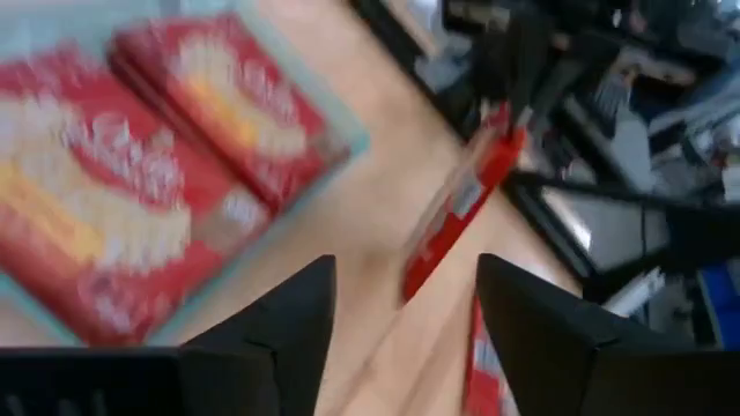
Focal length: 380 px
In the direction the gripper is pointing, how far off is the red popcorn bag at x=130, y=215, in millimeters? Roughly 78 millimeters
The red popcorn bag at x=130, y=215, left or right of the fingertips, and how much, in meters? Left 0.133 meters
